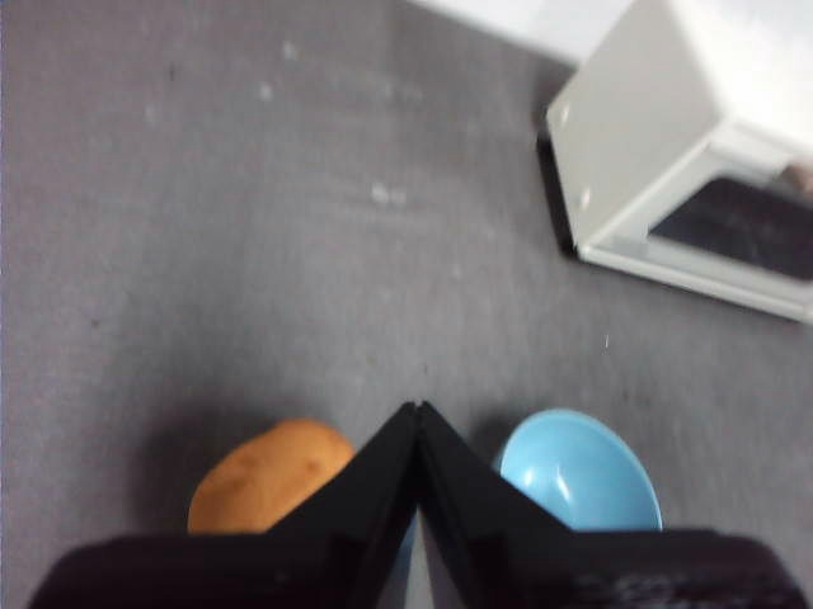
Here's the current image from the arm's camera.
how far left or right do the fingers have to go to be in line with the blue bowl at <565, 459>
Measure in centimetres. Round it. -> From here, 11 centimetres right.
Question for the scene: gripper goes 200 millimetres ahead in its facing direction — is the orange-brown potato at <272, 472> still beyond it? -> No
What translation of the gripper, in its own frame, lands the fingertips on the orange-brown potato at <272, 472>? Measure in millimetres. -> It's 72 millimetres left, 108 millimetres down and 135 millimetres forward.
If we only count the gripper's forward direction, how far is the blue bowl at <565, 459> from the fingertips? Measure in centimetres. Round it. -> Around 25 centimetres forward.
